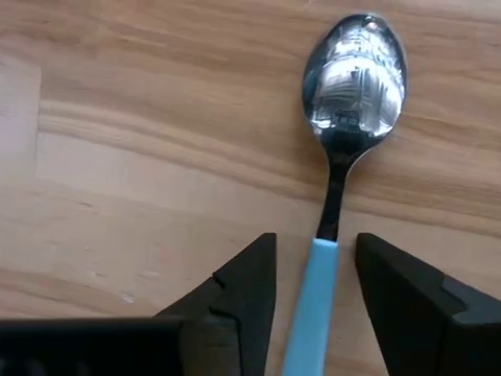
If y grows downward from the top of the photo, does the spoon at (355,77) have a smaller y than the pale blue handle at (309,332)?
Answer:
yes
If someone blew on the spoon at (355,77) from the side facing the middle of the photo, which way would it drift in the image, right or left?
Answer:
right
